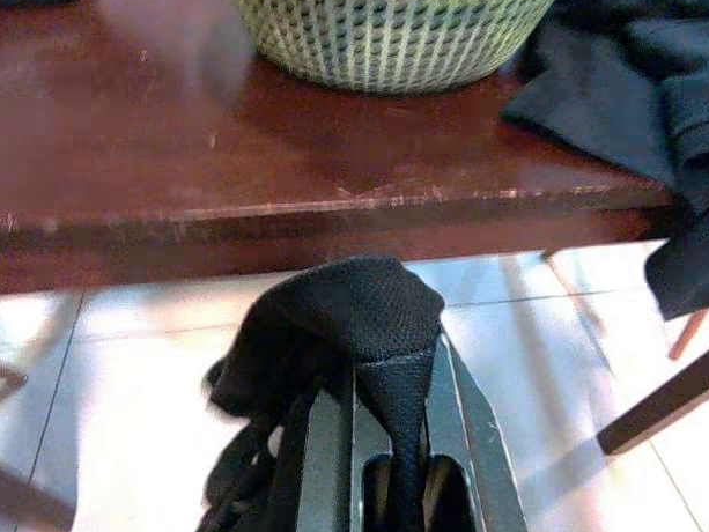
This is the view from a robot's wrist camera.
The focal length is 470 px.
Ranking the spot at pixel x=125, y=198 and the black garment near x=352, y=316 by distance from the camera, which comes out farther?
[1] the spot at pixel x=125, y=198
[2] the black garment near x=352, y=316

1

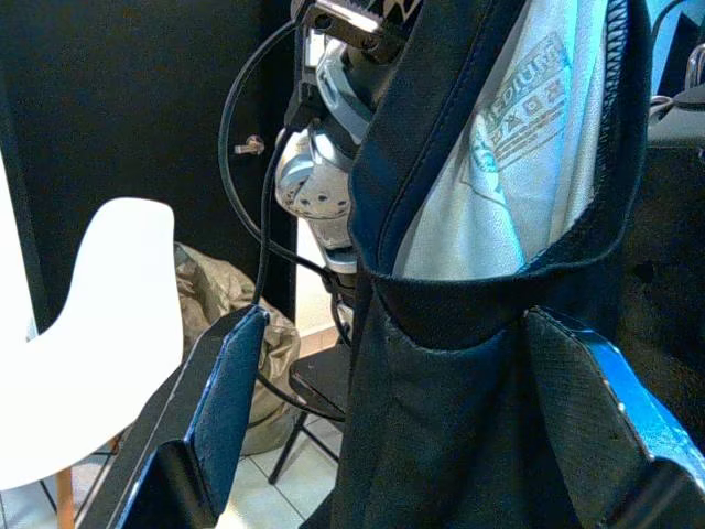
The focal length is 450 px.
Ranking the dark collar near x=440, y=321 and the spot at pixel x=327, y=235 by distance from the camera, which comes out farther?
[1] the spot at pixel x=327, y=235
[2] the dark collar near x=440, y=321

1

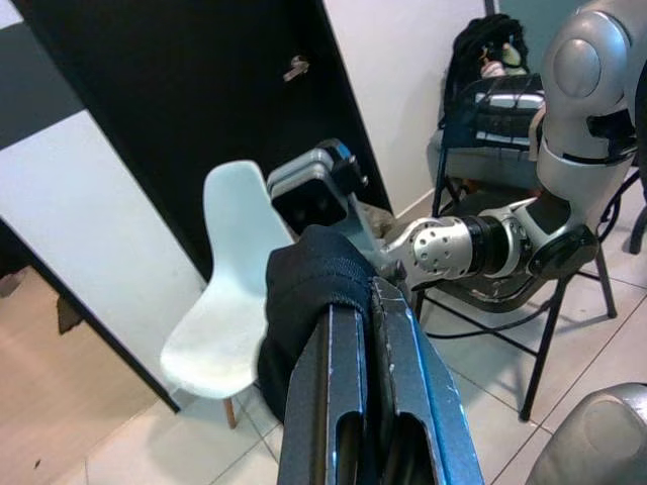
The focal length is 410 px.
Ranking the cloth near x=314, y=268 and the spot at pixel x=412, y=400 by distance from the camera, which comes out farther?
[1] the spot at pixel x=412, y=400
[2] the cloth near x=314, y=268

2

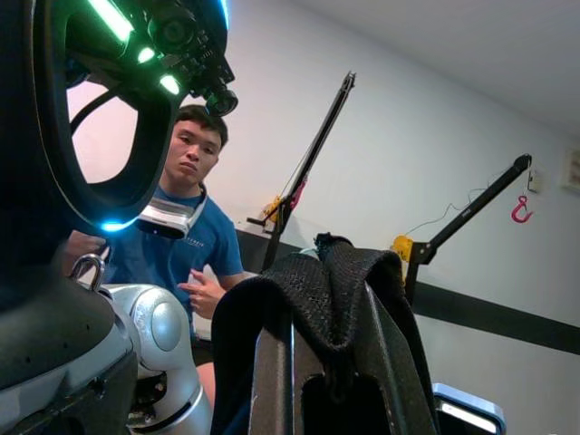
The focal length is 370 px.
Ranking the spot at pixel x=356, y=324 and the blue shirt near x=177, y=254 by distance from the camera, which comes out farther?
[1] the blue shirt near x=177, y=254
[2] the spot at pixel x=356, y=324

1

